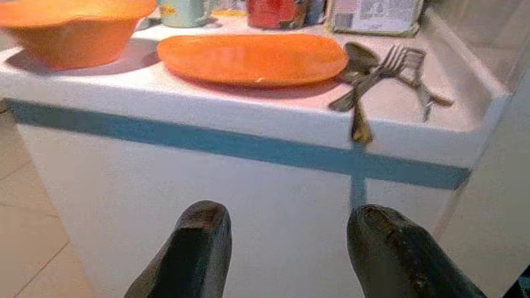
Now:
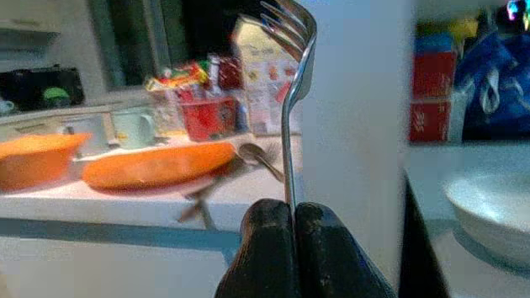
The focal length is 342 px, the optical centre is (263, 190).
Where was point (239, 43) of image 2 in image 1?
out of view
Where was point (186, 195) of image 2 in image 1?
[329, 105]
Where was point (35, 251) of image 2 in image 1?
[93, 150]
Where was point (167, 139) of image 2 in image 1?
[218, 21]
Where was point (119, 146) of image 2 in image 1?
[161, 22]
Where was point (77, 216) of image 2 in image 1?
[170, 115]
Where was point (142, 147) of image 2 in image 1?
[195, 28]
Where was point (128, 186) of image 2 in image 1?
[247, 84]
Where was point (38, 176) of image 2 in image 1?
[97, 53]
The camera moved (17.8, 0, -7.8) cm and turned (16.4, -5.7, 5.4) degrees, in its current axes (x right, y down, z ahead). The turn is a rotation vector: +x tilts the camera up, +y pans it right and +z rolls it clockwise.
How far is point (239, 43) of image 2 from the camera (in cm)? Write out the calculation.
In image 1: out of view, so can't triangulate
Estimated depth ≈ 65.4 cm
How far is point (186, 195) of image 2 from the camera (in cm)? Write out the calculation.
In image 1: (329, 105)
Lens distortion: small
With the camera's turn undone = (329, 105) rotated by (-16.4, 5.7, -5.4) degrees = (359, 196)
Shift in x = 359 − 186 = 173 px
Pixels from centre = 359 − 263 = 96 px
Depth = (focal length × move right − pixels from centre × move ahead) ÷ shift = (342 × 17.8 − 96 × (-7.8)) ÷ 173 = (6087.6 − (-748.8)) ÷ 173 = 6836.4 ÷ 173 = 39.5 cm
